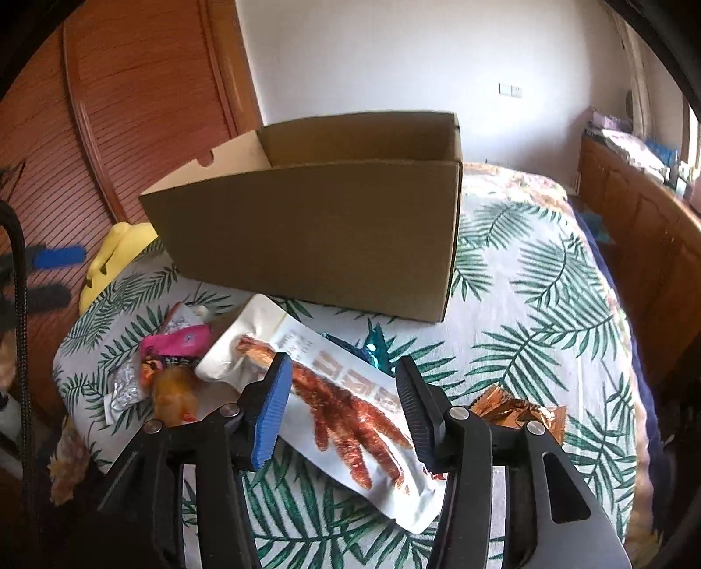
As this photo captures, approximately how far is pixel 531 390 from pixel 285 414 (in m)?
0.16

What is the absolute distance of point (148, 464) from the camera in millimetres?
48

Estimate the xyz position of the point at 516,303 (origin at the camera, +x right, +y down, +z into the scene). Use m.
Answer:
(0.148, 0.011, 0.197)

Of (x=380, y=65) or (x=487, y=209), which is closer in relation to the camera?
(x=487, y=209)

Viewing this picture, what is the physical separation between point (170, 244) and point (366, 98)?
6.391ft

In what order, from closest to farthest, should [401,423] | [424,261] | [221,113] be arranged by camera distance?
1. [401,423]
2. [424,261]
3. [221,113]

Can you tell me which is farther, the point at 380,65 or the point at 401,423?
the point at 380,65

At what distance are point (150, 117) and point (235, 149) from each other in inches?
30.79

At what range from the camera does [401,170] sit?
0.12m

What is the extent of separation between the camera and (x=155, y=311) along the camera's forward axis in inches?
10.37

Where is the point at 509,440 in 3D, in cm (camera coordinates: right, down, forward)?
(5.2, 4.7, 6.3)

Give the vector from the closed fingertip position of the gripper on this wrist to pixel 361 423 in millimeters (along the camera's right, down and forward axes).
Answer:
(8, 33, -1)

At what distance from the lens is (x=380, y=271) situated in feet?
0.58

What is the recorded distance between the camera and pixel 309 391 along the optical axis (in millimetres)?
142

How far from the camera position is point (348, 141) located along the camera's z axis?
0.34 m

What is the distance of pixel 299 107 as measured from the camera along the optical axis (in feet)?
5.91

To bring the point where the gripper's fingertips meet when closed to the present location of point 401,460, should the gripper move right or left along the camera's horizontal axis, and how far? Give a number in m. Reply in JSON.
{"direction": "right", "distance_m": 0.029}

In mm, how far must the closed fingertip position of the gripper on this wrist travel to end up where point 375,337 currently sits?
46

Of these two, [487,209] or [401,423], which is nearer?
[401,423]

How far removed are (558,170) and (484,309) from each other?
2.12 m

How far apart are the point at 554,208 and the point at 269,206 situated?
1.07m

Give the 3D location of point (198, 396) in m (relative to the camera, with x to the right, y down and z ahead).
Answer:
(-0.103, 0.075, 0.160)

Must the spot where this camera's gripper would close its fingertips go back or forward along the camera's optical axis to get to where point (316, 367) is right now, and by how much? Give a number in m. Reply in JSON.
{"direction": "forward", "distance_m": 0.021}

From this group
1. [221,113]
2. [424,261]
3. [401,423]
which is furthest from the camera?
[221,113]

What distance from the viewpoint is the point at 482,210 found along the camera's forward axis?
30.8cm

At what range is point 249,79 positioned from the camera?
1.62 m

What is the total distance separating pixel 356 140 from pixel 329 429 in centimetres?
34.9
